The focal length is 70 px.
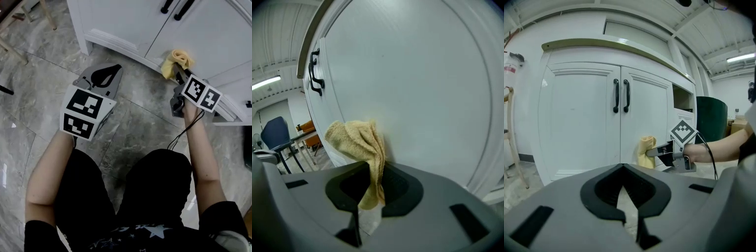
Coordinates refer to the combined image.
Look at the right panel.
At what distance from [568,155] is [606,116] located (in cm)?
19.0

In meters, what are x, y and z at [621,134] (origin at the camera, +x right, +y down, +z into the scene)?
(-0.031, 0.031, 0.262)

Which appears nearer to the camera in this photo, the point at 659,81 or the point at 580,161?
the point at 580,161

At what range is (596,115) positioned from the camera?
226 mm

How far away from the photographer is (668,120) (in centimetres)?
36.4

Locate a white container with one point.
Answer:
(509,72)

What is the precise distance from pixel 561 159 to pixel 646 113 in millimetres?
361

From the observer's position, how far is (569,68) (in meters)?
0.168

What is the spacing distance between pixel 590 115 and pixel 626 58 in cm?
27.6

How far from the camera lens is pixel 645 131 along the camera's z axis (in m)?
0.307

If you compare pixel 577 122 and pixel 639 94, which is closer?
pixel 577 122

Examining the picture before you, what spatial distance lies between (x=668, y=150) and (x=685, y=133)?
7.9 cm

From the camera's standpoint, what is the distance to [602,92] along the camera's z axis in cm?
22.7

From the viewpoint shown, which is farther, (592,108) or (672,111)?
(672,111)

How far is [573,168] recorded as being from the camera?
196 millimetres

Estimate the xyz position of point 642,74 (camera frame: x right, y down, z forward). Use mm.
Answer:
(56, -221, 281)

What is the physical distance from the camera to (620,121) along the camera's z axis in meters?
0.259

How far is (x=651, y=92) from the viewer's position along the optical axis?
1.017ft
